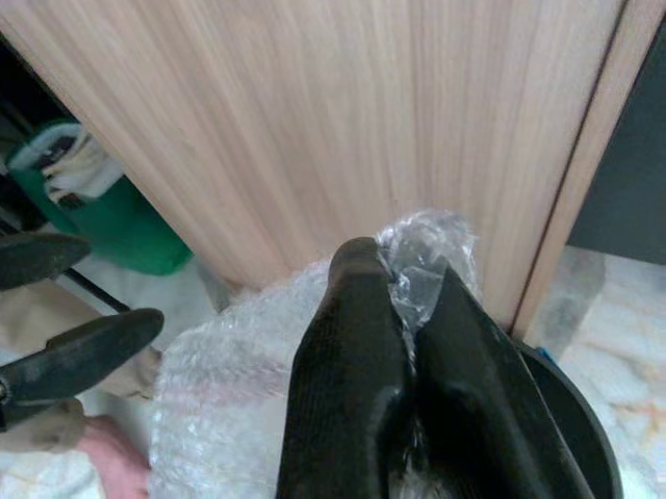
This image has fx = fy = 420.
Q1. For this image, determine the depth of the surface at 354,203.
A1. 16.7 in

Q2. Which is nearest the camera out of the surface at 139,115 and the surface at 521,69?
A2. The surface at 521,69

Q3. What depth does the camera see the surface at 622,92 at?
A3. 8.6 in

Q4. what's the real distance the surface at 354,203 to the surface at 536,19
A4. 9.5 in

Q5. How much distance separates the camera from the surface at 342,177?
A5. 15.4 in

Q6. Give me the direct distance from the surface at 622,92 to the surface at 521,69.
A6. 2.0 in

